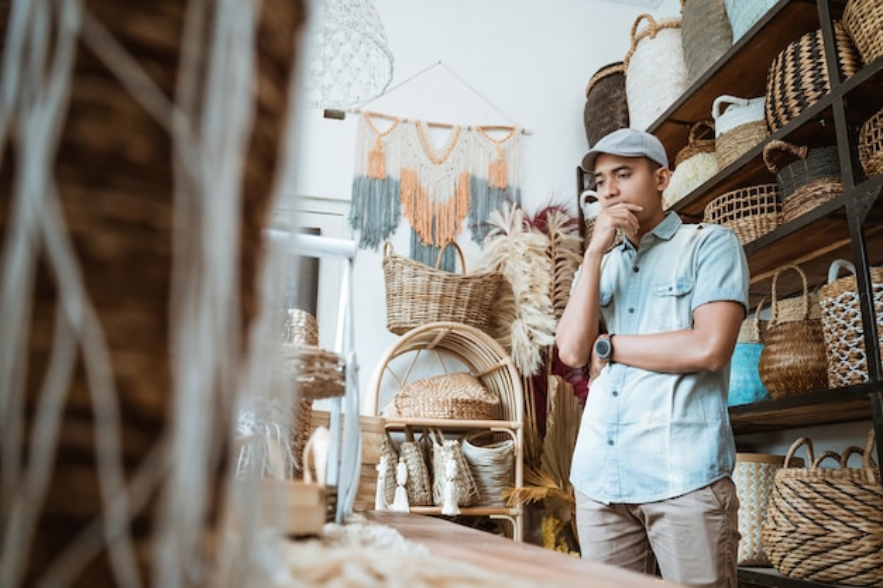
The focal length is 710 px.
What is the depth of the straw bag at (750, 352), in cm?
218.6
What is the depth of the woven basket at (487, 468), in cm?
255.9
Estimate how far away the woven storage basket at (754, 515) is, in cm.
211.3
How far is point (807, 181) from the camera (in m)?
1.987
